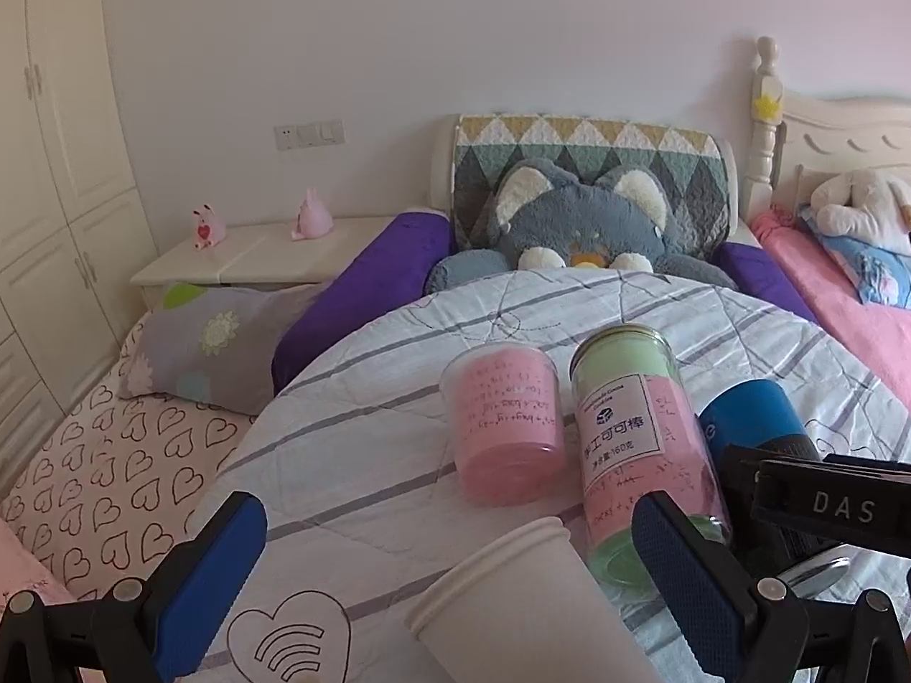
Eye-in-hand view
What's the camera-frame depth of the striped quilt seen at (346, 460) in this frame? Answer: Around 25.3 centimetres.
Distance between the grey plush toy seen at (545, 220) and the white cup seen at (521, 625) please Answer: Around 82.7 centimetres.
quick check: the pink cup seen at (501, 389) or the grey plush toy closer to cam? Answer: The pink cup.
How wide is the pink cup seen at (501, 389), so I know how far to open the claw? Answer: Around 5.3 centimetres.
